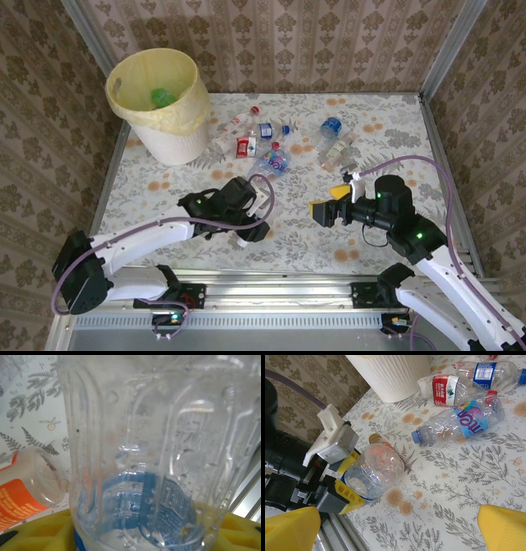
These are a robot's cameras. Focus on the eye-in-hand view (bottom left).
Query: From the camera, how far is the orange-labelled bottle near <24, 498>?
1) 11.4 inches
2) 7.3 inches
3) 3.0 inches
4) 4.7 inches
Result: 4
Query: Find the depth of the spot at pixel <92, 420>.
1) 1.7 inches
2) 7.5 inches
3) 3.6 inches
Result: 2
Query: Say the depth of the spot at pixel <40, 491>.
1) 2.5 inches
2) 1.3 inches
3) 5.0 inches
4) 0.7 inches
Result: 3
Query: How far away does the spot at pixel <75, 435> sit from the point where this was shot?
1) 3.4 inches
2) 7.4 inches
Result: 2
Query: I'm checking: the spot at pixel <51, 522> further than 2 inches from the camera?
1) No
2) Yes
Result: 2
Query: Say the depth of the spot at pixel <31, 414>.
1) 14.7 inches
2) 30.8 inches
3) 64.5 inches
4) 7.0 inches
Result: 4
Query: Give the depth of the spot at pixel <48, 461> relative to the camera.
1) 6.8 inches
2) 4.8 inches
Result: 1
Query: Range to the spot at pixel <4, 410>?
1) 14.9 inches
2) 6.8 inches
Result: 2
